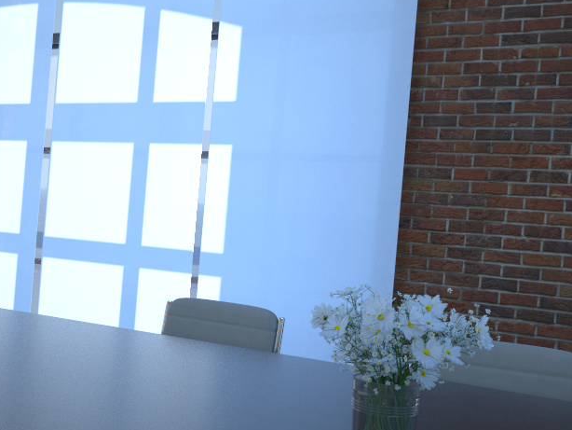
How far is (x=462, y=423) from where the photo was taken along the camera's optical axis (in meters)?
1.79

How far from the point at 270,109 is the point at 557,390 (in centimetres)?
264

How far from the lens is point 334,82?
4.42 m

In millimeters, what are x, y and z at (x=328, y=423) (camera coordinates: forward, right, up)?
(1679, 87, -426)

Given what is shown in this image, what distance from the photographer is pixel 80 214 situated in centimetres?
527

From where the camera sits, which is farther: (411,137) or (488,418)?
(411,137)

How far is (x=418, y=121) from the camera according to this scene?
425 centimetres

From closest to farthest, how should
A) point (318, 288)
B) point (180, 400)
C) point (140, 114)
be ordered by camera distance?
point (180, 400)
point (318, 288)
point (140, 114)

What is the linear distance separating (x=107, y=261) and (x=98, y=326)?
223 cm

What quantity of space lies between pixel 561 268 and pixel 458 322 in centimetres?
252

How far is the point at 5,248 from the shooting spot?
5584 mm

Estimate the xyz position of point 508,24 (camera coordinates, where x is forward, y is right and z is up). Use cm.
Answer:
(405, 108, 93)

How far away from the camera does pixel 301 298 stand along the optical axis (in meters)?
4.43

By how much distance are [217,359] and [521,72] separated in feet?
7.74

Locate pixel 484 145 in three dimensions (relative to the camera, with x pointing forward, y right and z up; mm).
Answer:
(4065, 977, 342)

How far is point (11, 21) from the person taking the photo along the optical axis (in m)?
5.69

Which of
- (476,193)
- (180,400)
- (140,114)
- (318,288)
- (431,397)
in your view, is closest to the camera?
(180,400)

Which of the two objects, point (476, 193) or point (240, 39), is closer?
point (476, 193)

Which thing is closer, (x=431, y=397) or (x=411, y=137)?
(x=431, y=397)

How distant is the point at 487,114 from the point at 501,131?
0.37 feet

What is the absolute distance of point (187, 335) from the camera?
3.14 m

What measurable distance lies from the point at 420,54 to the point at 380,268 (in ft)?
3.66

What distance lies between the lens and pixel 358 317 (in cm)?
151
